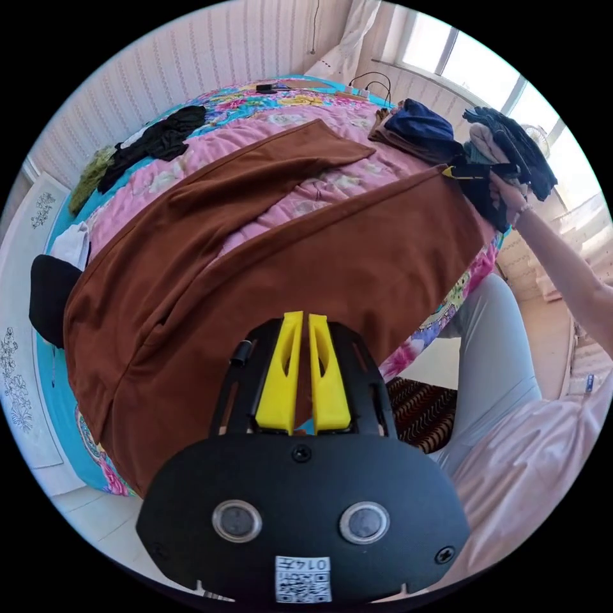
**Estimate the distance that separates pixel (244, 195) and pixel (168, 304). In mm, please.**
247

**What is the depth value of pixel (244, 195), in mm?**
296

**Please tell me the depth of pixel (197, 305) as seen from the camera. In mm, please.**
226

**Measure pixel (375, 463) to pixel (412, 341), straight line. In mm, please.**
303

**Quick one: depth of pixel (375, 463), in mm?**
42

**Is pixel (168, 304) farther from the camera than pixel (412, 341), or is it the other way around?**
pixel (412, 341)

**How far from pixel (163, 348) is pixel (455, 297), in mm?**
552

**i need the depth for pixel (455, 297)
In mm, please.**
315

